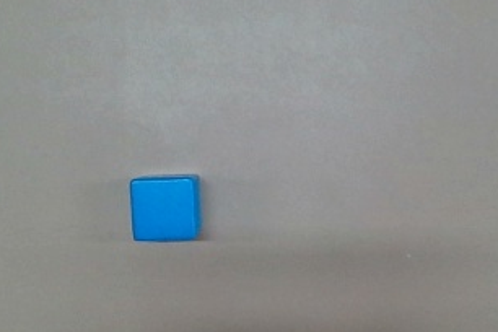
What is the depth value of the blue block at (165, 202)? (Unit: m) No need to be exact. That's 0.49 m.
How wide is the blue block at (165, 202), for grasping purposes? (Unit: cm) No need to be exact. Around 5 cm across.
